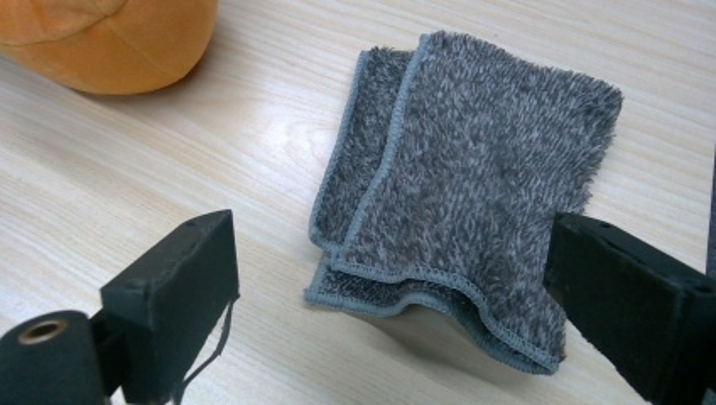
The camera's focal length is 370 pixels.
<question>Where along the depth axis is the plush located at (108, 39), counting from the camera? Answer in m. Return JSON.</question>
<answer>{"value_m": 0.163}</answer>
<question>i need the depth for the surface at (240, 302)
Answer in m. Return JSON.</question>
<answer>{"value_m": 0.172}</answer>
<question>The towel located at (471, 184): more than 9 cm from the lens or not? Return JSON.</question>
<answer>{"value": true}</answer>
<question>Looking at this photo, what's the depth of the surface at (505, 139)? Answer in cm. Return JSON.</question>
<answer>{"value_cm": 18.7}</answer>
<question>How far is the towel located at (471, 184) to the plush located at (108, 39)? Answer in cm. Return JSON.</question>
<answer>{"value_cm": 17.2}</answer>
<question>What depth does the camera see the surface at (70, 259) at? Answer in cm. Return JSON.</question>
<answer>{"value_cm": 18.0}</answer>
